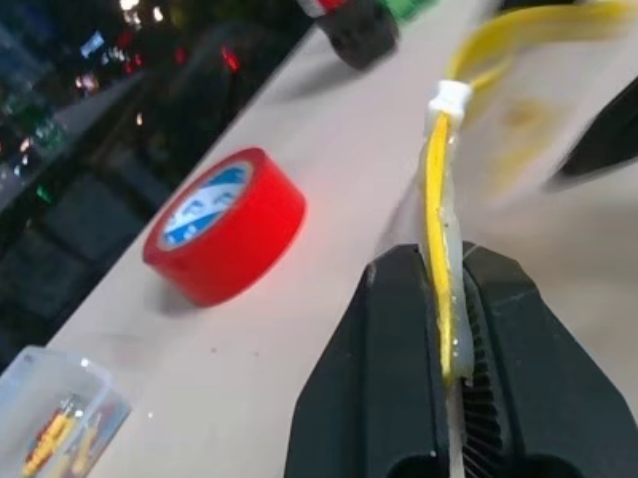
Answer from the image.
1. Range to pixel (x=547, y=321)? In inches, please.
Looks like 2.8 inches.
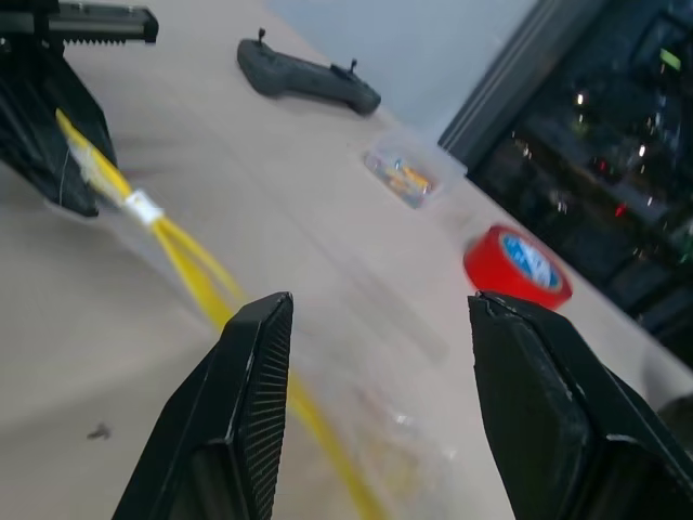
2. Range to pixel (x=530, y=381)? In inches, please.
Looks like 2.7 inches.
